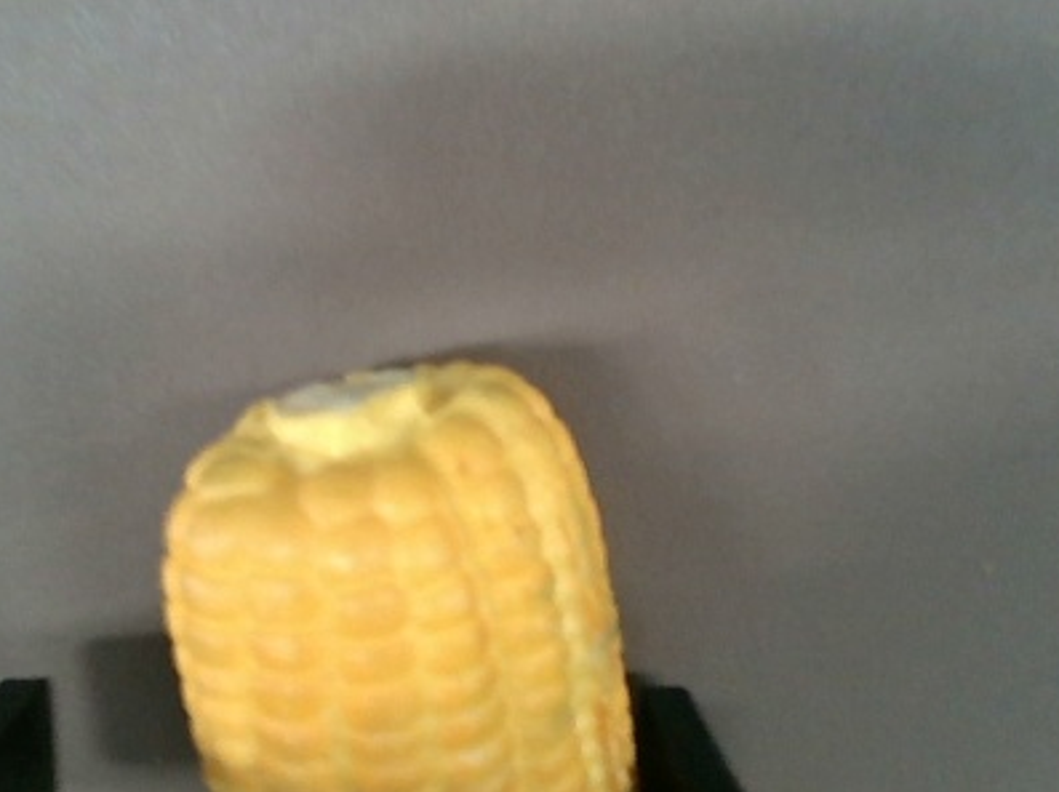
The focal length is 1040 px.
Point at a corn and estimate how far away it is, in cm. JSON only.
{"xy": [390, 588], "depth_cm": 11.0}
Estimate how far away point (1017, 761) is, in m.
0.149
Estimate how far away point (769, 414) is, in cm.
13.9
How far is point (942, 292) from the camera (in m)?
0.134
